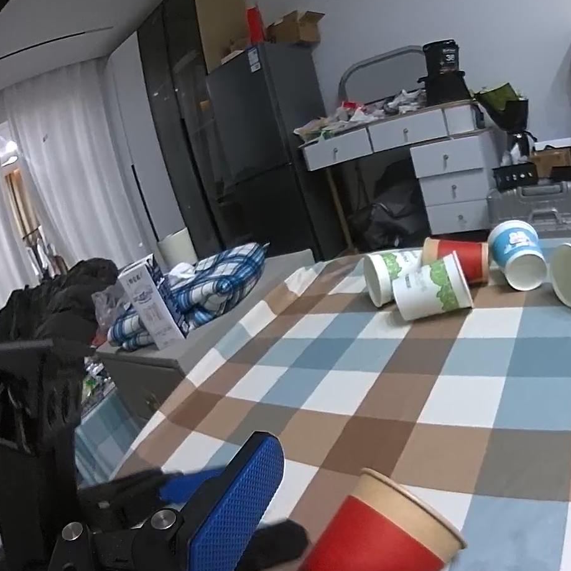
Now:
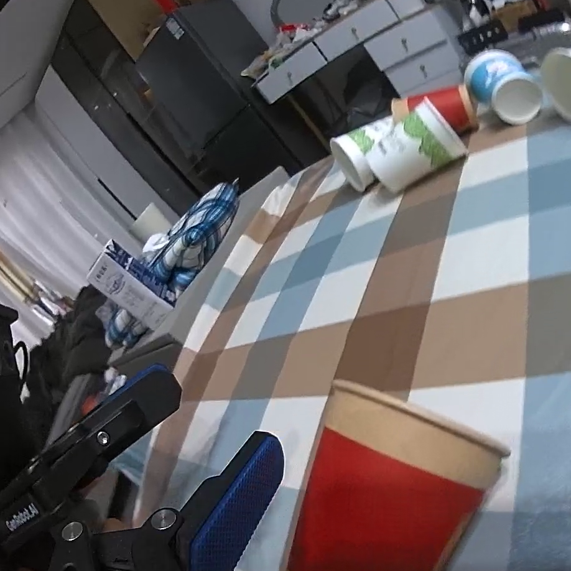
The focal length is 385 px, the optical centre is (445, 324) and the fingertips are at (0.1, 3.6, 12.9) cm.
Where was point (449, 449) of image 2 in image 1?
[431, 529]
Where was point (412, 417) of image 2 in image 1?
[410, 501]
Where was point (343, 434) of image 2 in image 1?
[364, 502]
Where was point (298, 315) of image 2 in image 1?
[302, 394]
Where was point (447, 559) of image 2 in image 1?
out of view
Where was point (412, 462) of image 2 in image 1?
[407, 531]
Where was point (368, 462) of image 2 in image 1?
[378, 524]
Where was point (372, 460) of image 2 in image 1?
[381, 523]
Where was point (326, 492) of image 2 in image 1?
[344, 536]
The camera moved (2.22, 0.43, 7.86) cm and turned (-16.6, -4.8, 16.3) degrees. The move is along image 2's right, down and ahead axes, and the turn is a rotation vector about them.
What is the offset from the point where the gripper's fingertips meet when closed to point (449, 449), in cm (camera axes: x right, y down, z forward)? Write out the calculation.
Match in image 1: (431, 529)
Lens distortion: too large to triangulate
Depth by eye ≈ 11.6 cm
Right of the camera = (x - centre x) × depth / focal length = (449 - 445) × 11.6 / 385 = 0.1 cm
Down from the camera = (y - centre y) × depth / focal length = (449 - 324) × 11.6 / 385 = 3.8 cm
Offset = (right, down, depth) - fingertips = (0.1, 3.8, 11.6) - (0.1, 3.6, 12.9) = (0.0, 0.2, -1.3) cm
Between the fingers? yes
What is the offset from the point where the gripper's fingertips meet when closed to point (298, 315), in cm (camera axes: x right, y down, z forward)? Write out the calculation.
Match in image 1: (302, 394)
Lens distortion: small
With the camera's turn undone = (302, 394) rotated by (16.6, 4.8, -16.3) degrees = (349, 314)
Parallax in x = 349 - 298 = 51 px
Pixels from centre = 349 - 445 = -96 px
Depth = (focal length × move right - pixels from centre × move ahead) / parallax = (385 × 2.22 - (-96) × 7.86) / 51 = (854.7 - (-754.56)) / 51 = 1609.26 / 51 = 31.6 cm
Right of the camera ≈ -12.7 cm
Down from the camera ≈ -0.8 cm
Offset = (right, down, depth) - fingertips = (-12.7, -0.8, 31.6) - (0.1, 3.6, 12.9) = (-12.8, -4.4, 18.7) cm
Between the fingers? no
